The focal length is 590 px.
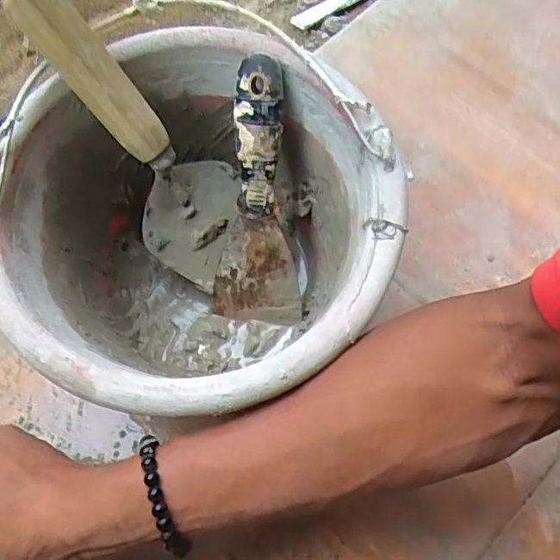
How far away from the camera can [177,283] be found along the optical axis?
1.577ft

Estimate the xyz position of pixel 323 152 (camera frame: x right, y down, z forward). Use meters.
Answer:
(0.030, -0.088, 0.404)

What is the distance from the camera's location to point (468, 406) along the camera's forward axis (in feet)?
0.969

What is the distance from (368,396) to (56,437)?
26.7cm

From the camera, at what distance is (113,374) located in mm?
303

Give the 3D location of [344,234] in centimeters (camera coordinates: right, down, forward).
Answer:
(4.3, -3.0, 39.1)

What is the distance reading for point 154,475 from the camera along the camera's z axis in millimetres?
290

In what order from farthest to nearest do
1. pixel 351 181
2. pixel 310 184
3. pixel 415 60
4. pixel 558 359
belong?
pixel 415 60
pixel 310 184
pixel 351 181
pixel 558 359

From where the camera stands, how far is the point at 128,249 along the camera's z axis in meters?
0.479

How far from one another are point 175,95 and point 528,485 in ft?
1.246

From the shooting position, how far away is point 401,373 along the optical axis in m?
0.298

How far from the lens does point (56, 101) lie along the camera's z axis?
0.377 m

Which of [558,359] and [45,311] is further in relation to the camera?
[45,311]

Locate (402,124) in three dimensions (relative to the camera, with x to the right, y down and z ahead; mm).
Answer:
(112, -142, 536)

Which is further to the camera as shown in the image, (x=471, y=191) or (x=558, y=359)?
(x=471, y=191)

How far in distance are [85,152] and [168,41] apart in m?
0.095

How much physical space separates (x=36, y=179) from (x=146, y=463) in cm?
20.0

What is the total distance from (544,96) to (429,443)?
415 mm

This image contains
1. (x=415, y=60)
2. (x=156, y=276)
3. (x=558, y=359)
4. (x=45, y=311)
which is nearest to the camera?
(x=558, y=359)

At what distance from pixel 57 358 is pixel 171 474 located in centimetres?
8.5

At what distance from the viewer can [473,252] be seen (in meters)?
0.504

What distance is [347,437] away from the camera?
0.963 ft

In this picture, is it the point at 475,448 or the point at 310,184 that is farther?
the point at 310,184
